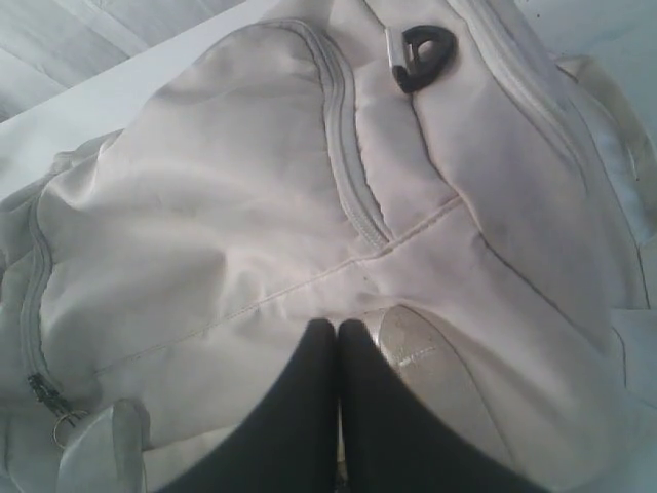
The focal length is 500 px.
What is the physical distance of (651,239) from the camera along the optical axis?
0.30 metres

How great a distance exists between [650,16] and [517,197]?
268 millimetres

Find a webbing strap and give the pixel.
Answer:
[410,344]

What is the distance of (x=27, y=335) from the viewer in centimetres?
38.9

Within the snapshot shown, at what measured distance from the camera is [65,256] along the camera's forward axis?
16.02 inches

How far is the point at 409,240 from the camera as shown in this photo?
0.729 ft

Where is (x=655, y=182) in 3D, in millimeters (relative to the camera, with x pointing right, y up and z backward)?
(207, 26, -322)

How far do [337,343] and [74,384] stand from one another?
360mm

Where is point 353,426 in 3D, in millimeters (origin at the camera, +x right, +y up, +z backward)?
(4, -31, -77)

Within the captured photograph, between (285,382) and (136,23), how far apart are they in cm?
94.0

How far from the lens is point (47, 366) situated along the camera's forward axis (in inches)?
15.24

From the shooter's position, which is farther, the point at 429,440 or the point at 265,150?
the point at 265,150

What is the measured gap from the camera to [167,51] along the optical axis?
78.0cm

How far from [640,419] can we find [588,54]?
262 millimetres

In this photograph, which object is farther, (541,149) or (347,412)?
(541,149)

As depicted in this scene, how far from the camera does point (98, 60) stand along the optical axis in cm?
99.9

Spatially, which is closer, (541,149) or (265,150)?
(541,149)

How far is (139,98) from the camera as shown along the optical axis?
2.514 ft
